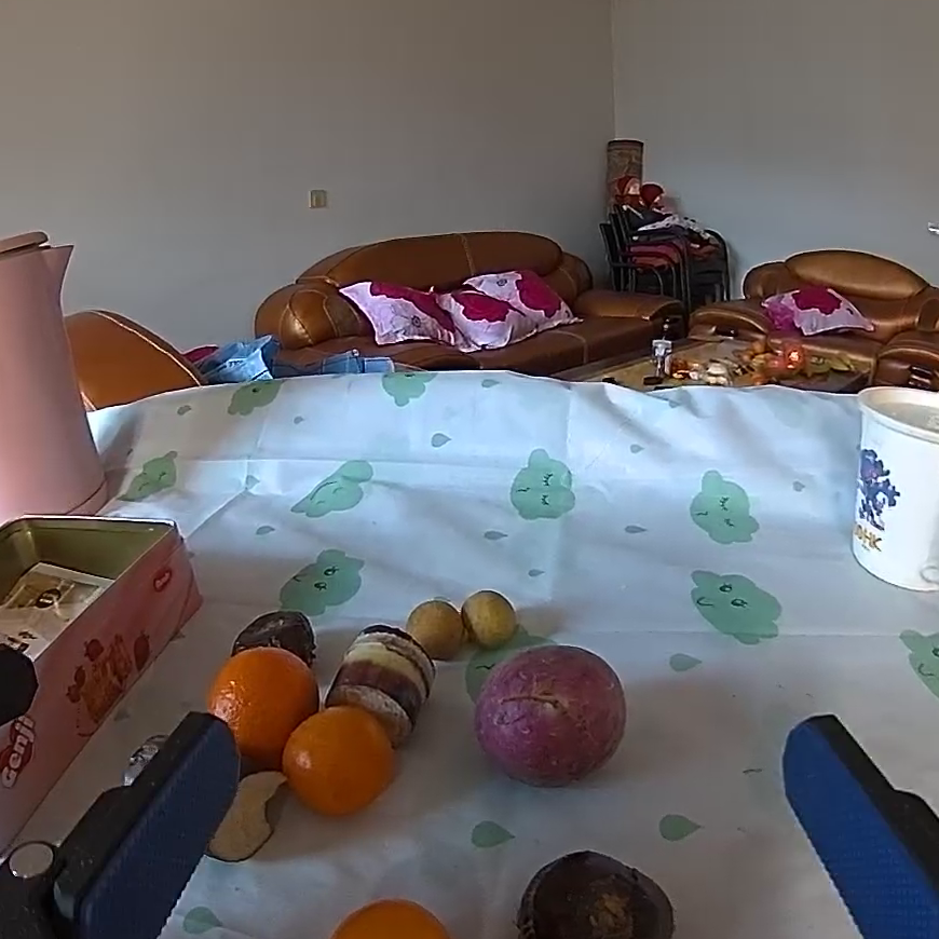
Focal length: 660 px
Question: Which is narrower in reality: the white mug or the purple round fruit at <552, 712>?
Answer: The purple round fruit

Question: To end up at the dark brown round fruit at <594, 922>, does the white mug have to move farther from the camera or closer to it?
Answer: Closer

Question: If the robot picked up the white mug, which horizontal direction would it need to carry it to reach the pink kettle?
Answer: Left

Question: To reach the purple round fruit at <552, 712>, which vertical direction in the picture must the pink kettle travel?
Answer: Down

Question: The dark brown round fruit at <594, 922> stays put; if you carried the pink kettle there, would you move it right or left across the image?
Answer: Right

